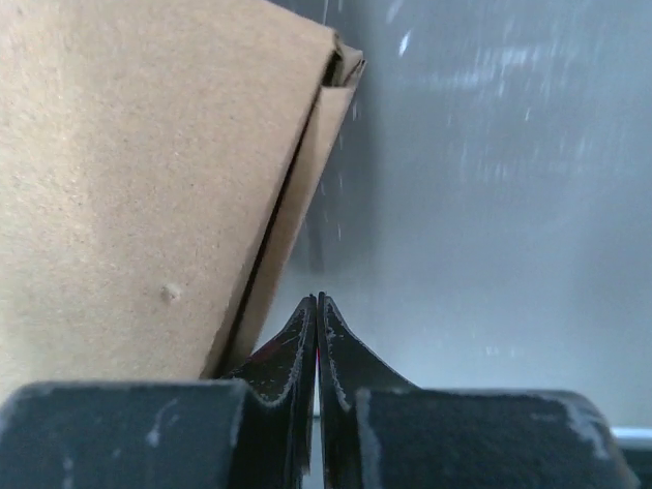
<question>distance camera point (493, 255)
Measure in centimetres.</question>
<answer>Looks like 14.3 cm.</answer>
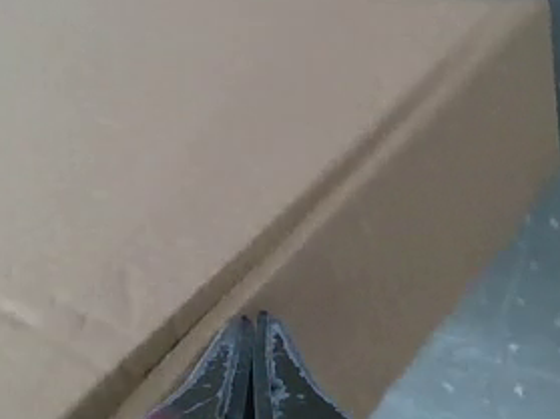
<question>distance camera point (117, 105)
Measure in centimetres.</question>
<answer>Looks like 21.6 cm.</answer>
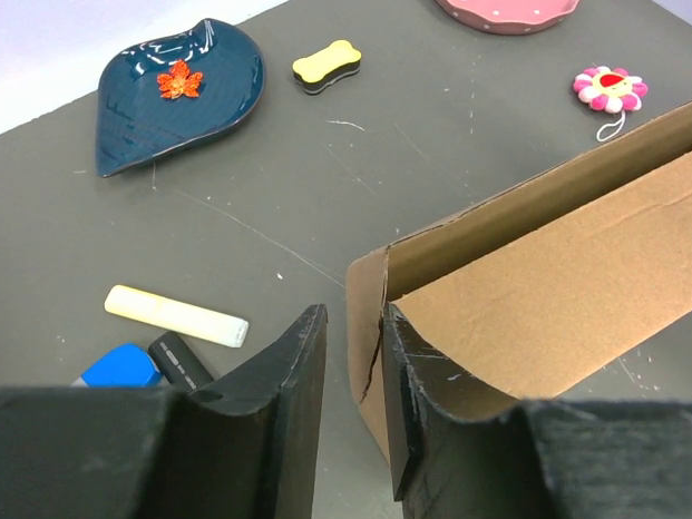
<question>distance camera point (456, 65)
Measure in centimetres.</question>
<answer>Looks like 48.9 cm.</answer>
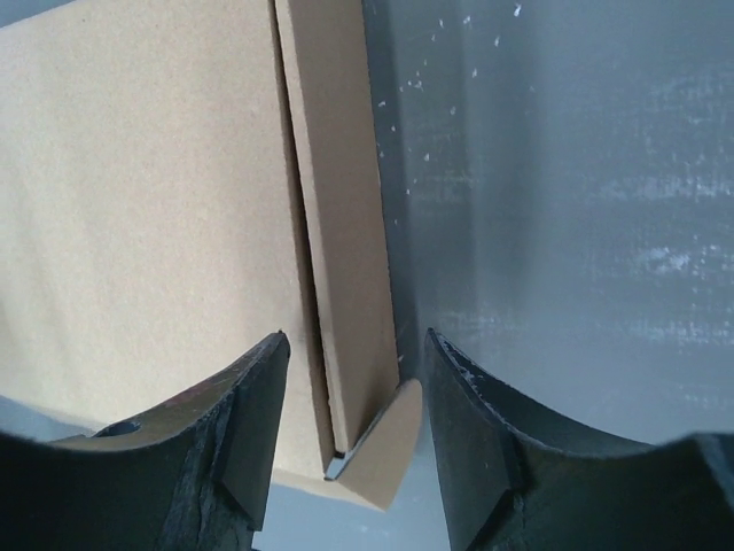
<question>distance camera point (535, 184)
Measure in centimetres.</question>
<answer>Looks like 17.5 cm.</answer>
